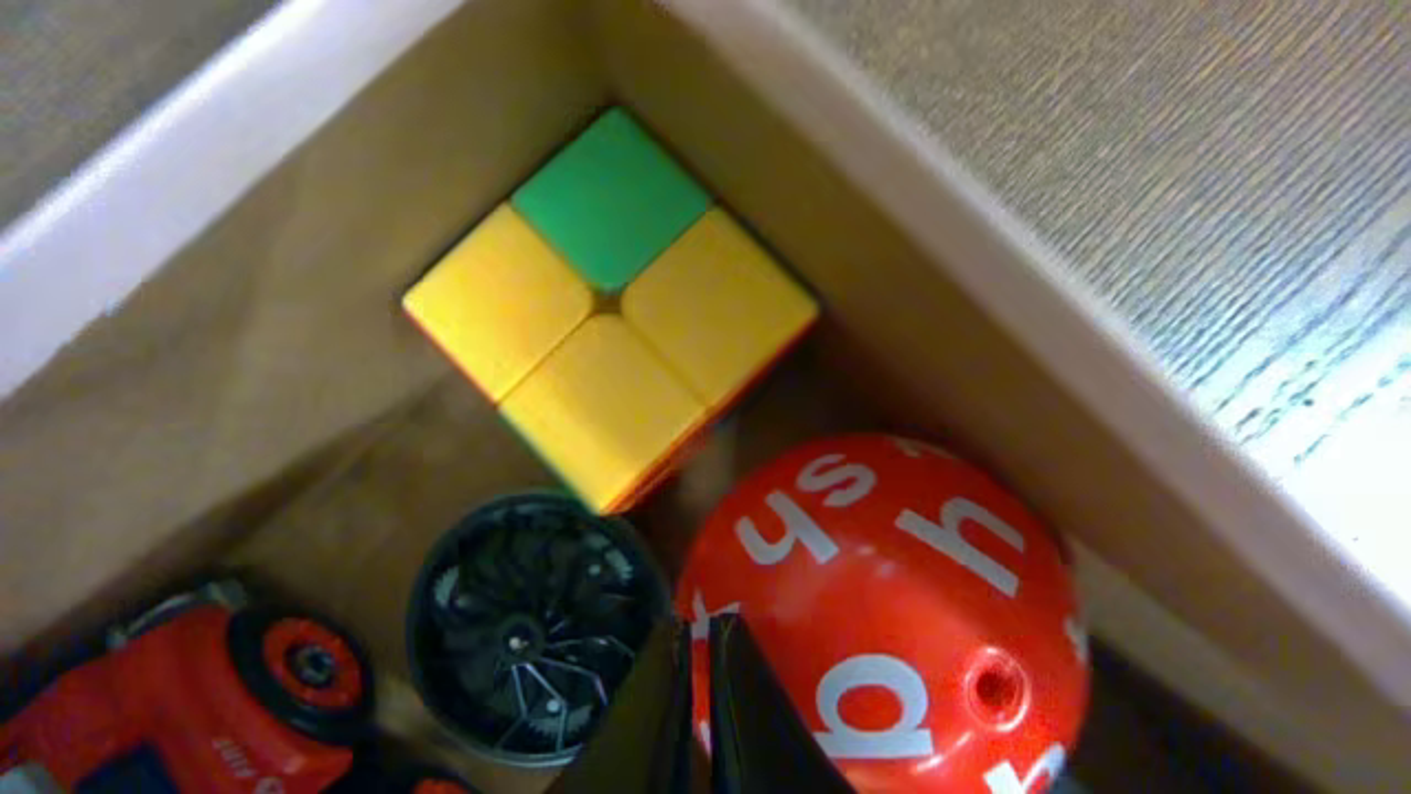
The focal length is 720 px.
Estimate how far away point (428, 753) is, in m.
0.153
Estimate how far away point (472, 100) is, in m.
0.097
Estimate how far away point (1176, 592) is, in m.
0.091
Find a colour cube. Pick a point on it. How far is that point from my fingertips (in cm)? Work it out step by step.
Where the fingertips would meet: pixel (700, 652), depth: about 9.5 cm
Colour cube: pixel (609, 305), depth: about 11.8 cm
Forward = object depth - fingertip depth = 11.8 - 9.5 = 2.3 cm
Right of the fingertips: about -1.5 cm
Down from the fingertips: about -4.9 cm
Total distance = sqrt(forward^2 + right^2 + down^2) = sqrt(2.3^2 + (-1.5)^2 + (-4.9)^2) = 5.6 cm
